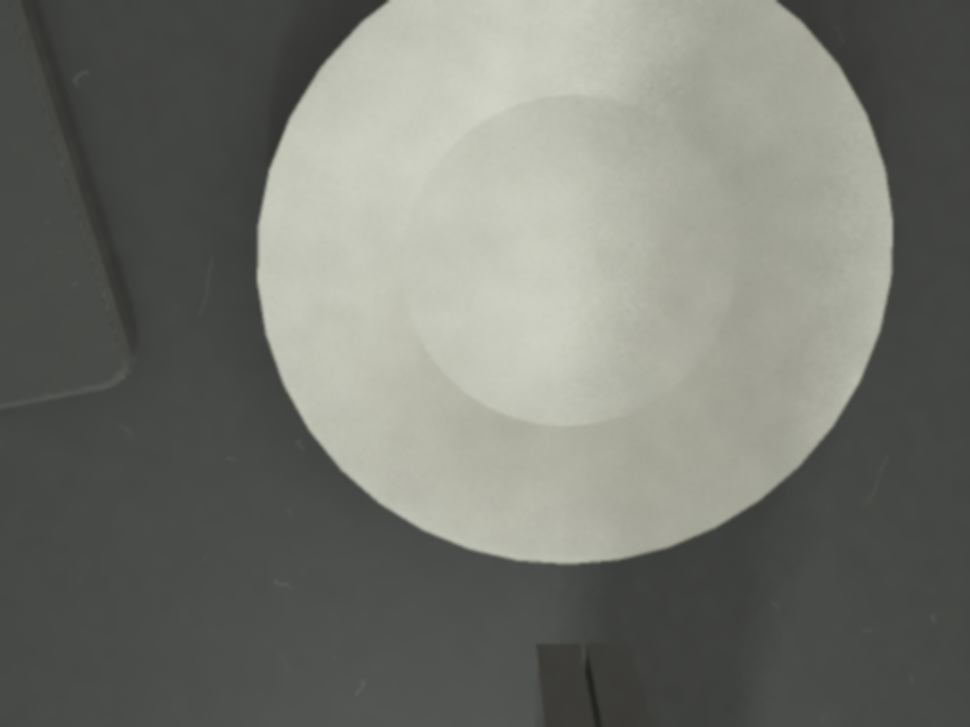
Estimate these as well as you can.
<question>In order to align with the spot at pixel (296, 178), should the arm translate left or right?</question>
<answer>left</answer>
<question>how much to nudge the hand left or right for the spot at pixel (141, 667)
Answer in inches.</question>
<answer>left 4.3</answer>
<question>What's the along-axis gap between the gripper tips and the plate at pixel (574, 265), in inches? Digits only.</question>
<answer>6.0</answer>
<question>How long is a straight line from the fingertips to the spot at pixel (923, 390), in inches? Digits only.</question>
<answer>7.5</answer>
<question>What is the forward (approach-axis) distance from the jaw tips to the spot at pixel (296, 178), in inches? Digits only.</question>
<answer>5.5</answer>
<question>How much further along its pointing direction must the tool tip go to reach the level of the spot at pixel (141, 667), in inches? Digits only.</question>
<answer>6.1</answer>
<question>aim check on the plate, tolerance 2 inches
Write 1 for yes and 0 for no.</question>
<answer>1</answer>
